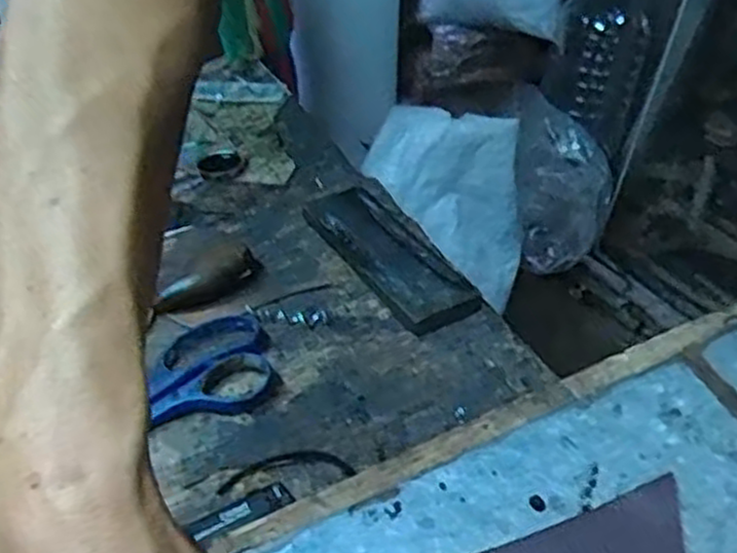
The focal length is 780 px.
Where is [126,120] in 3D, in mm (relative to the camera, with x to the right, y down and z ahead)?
(-76, -49, 244)

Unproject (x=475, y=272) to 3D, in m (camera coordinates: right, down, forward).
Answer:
(0.160, -0.005, 1.178)

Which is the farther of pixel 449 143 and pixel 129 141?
pixel 449 143

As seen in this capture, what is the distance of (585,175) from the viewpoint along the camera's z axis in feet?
5.327

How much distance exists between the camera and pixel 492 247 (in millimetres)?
1170

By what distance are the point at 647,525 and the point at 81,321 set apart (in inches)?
10.58

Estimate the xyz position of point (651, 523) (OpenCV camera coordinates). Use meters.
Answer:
(0.128, 0.112, 0.359)

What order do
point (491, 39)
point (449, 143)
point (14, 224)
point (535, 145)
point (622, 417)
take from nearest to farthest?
point (14, 224)
point (622, 417)
point (449, 143)
point (535, 145)
point (491, 39)

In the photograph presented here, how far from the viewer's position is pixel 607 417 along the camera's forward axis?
39.7cm

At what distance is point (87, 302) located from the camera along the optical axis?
0.720 ft

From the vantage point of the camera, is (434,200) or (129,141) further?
(434,200)

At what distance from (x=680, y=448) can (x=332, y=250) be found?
26.7 cm

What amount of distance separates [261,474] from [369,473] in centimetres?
6.8

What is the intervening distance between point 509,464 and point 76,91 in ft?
0.858

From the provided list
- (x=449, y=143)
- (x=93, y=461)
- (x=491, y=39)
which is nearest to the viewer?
(x=93, y=461)

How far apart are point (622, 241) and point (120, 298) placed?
163.8 centimetres

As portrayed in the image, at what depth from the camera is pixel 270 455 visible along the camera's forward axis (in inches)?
17.10

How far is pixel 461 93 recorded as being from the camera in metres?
1.888

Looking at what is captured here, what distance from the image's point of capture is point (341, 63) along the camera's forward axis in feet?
5.814

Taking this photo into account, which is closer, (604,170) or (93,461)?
(93,461)

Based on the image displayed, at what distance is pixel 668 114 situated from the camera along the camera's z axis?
1.724 metres

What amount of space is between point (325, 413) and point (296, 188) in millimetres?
243

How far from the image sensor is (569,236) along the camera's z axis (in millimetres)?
1613
